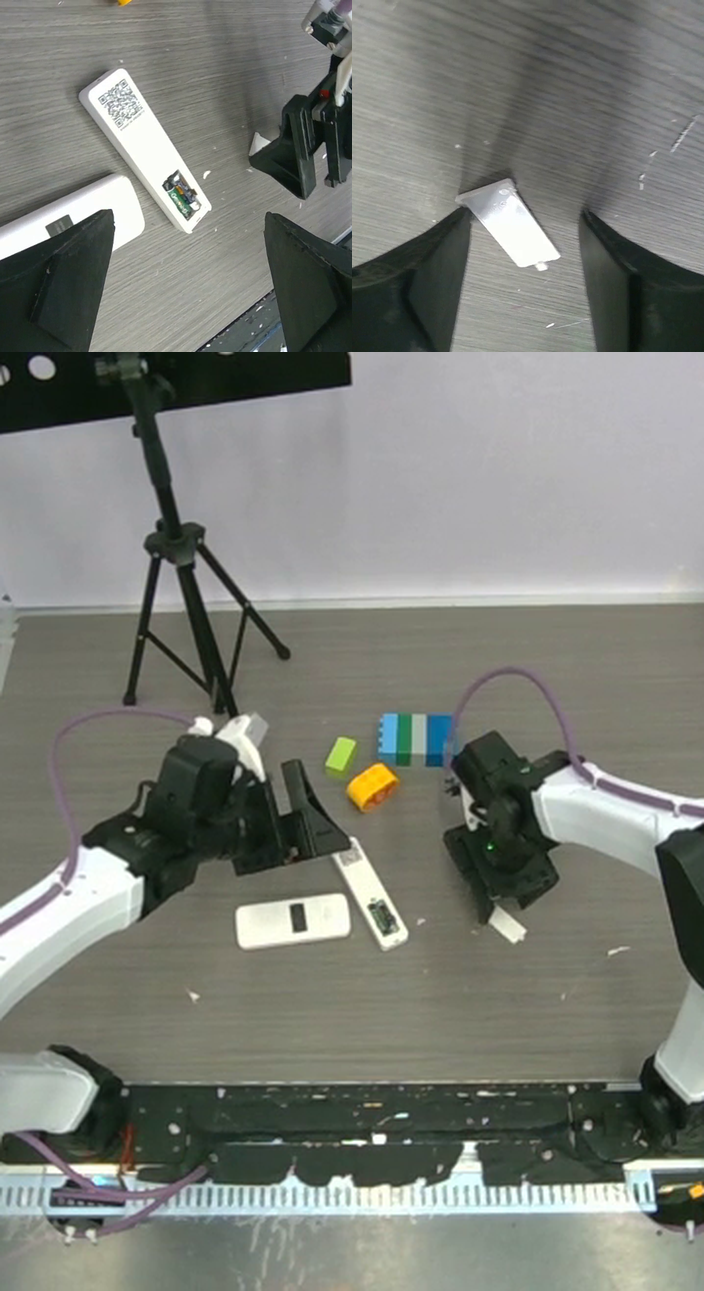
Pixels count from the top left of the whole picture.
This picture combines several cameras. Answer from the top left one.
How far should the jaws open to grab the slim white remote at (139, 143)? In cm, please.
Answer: For the slim white remote at (139, 143), the width is 3.9cm.
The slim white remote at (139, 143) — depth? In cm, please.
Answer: The z-distance from the camera to the slim white remote at (139, 143) is 23.8cm.
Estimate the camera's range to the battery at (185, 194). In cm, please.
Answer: In this image, the depth of the battery at (185, 194) is roughly 27.7cm.
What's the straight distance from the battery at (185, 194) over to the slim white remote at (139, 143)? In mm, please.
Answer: The 3D distance between the battery at (185, 194) and the slim white remote at (139, 143) comes to 65mm.
